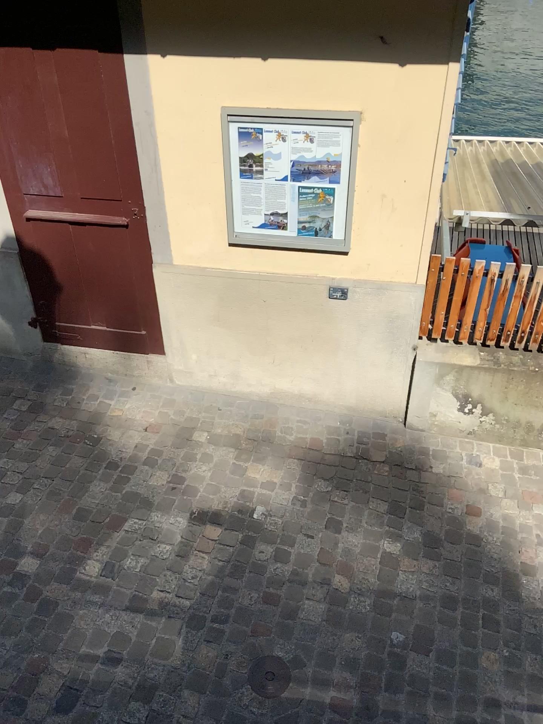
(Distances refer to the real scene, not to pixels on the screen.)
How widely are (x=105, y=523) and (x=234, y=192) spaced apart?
196 cm

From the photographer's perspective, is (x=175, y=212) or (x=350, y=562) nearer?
(x=350, y=562)

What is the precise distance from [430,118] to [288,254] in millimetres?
1038

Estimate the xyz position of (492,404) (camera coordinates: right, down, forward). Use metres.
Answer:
(1.37, 0.28, 3.75)

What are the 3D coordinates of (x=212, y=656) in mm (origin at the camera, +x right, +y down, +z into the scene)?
(-275, 1348, 2738)

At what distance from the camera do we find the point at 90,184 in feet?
11.4

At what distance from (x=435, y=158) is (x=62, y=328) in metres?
2.66

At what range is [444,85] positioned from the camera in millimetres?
2814

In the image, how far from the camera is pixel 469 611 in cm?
298

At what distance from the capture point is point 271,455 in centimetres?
380

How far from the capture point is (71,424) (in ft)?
12.9

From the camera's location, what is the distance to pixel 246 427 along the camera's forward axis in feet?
13.1

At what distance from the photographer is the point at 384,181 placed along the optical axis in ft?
10.3

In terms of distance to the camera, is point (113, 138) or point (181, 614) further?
point (113, 138)

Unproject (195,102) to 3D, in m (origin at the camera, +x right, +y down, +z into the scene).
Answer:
(-0.40, -1.33, 3.09)

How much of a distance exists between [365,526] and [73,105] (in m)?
2.79

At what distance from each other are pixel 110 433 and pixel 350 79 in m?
2.51

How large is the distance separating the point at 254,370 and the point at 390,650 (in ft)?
6.18

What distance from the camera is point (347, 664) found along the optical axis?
8.96 ft

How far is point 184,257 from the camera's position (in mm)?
3619

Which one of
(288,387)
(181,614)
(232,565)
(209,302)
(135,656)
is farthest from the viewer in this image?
(288,387)

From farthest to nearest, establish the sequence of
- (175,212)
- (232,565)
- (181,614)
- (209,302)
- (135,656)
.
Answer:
(209,302)
(175,212)
(232,565)
(181,614)
(135,656)

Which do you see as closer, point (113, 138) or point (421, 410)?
point (113, 138)
